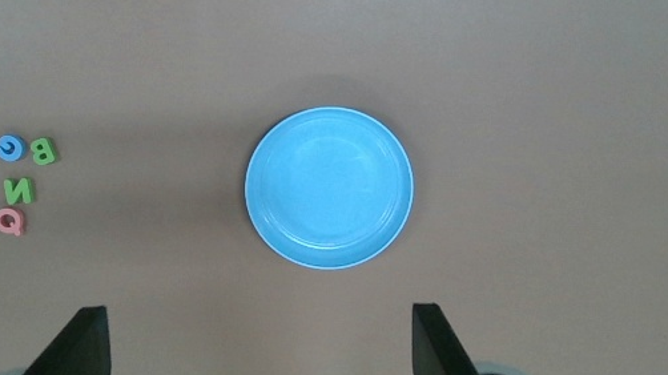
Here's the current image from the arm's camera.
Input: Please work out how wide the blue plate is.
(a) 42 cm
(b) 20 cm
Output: b
